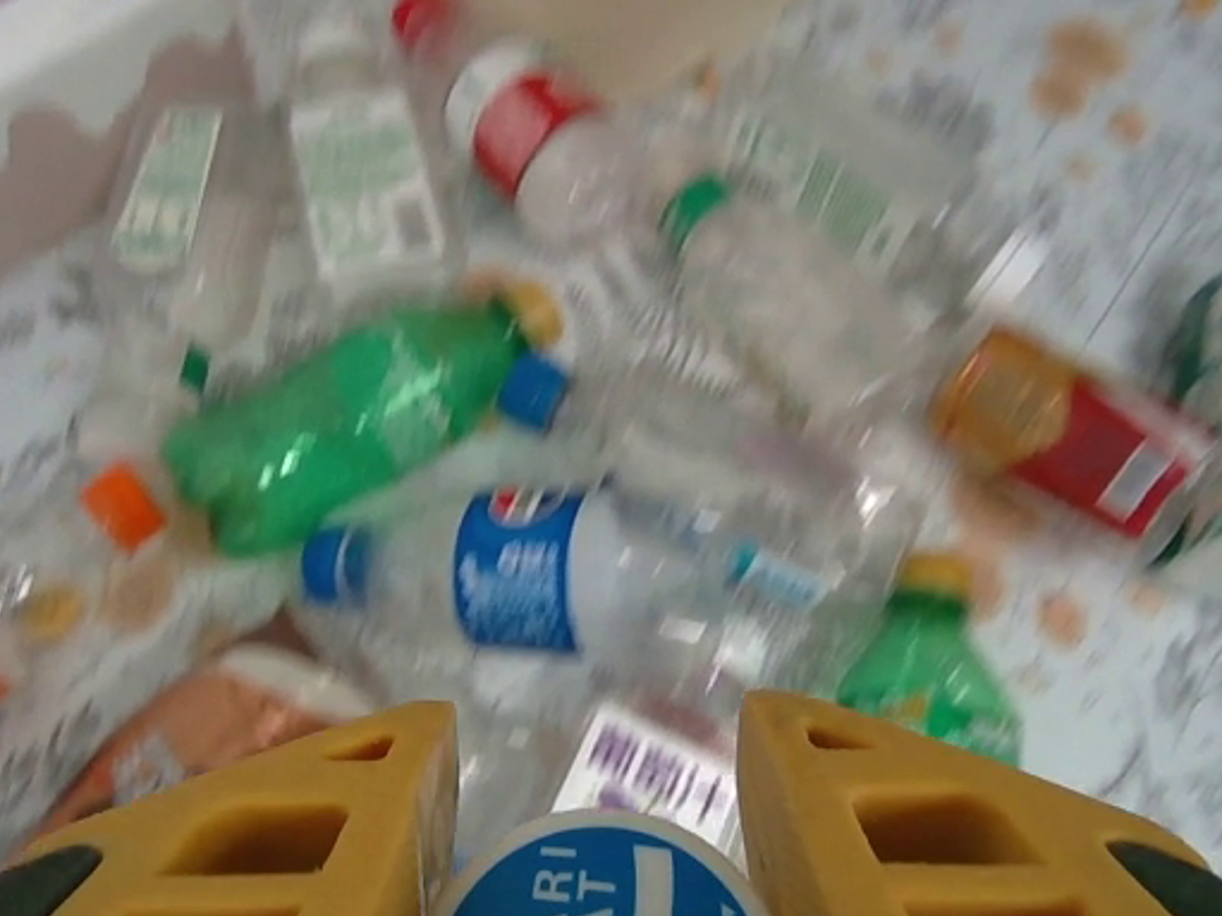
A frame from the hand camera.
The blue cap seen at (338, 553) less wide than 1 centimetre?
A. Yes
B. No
B
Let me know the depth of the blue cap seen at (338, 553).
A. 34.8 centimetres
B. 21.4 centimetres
A
